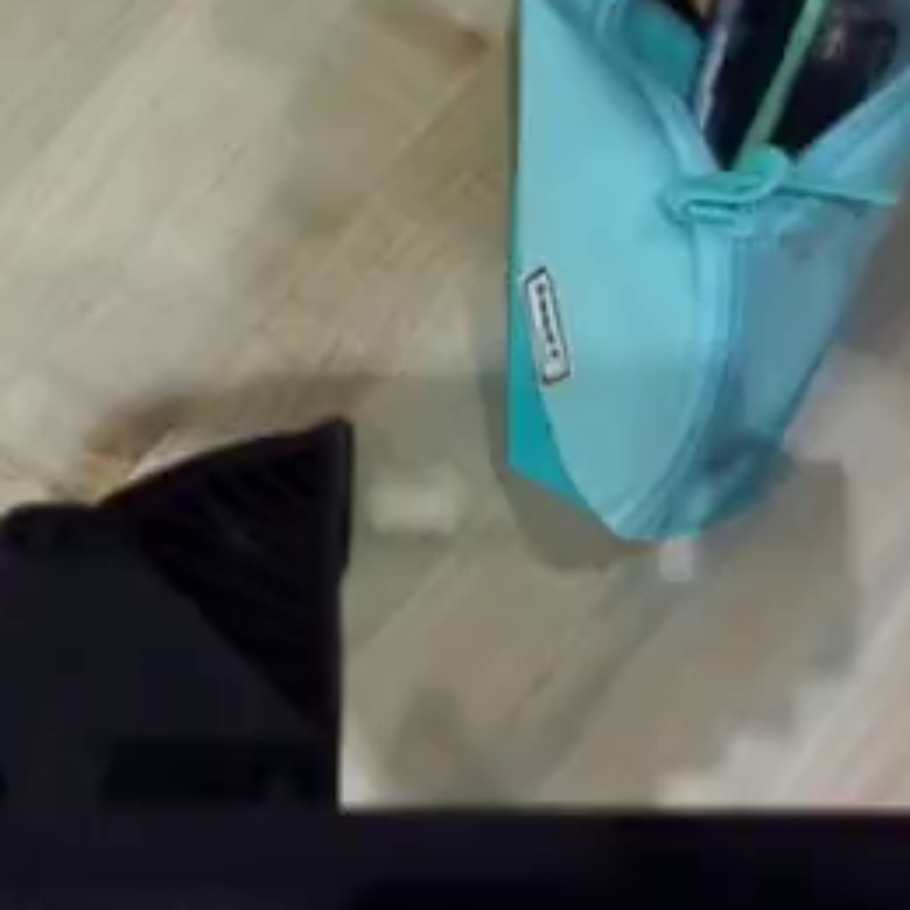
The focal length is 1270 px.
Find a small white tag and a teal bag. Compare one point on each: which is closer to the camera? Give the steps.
Small white tag: at (554, 358), depth ≈ 36.5 cm
Teal bag: at (687, 260), depth ≈ 32.4 cm
Compare the depths: 32.4 < 36.5
Answer: teal bag
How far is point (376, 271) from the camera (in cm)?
41.1
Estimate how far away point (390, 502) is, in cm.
40.2
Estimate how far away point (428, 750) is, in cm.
39.5
